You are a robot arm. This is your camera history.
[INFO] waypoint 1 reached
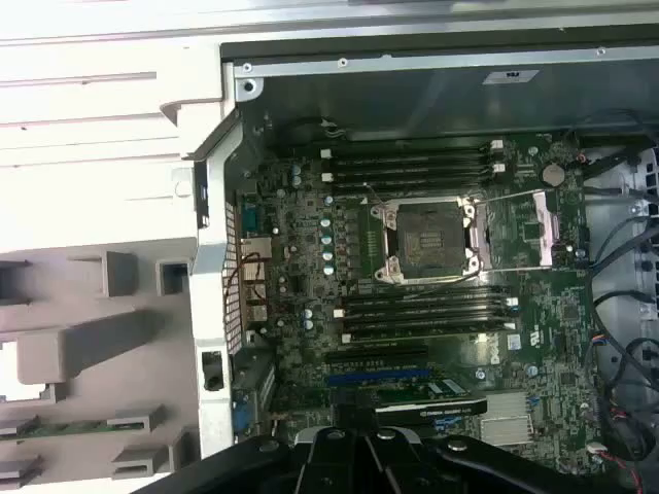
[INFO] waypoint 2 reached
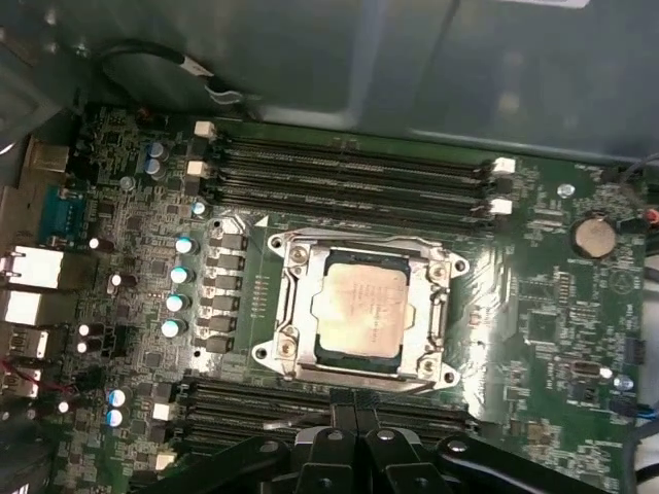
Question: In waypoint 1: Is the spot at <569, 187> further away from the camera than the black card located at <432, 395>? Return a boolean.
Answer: true

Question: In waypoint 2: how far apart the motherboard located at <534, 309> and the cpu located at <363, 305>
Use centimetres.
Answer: 8.9 centimetres

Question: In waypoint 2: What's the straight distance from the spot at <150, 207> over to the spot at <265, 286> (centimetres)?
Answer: 7.4 centimetres

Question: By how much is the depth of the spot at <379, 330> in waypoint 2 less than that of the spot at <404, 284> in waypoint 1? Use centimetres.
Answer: 15.8 centimetres

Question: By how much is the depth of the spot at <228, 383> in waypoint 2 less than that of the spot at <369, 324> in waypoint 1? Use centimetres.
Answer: 15.1 centimetres

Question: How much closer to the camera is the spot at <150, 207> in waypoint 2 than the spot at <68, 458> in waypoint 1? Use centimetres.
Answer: 14.5 centimetres

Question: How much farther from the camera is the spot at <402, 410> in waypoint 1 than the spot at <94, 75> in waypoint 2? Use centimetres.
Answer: 10.4 centimetres

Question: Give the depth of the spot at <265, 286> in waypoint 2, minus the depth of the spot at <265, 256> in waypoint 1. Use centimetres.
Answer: -11.9 centimetres

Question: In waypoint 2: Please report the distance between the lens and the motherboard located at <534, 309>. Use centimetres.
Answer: 20.9 centimetres

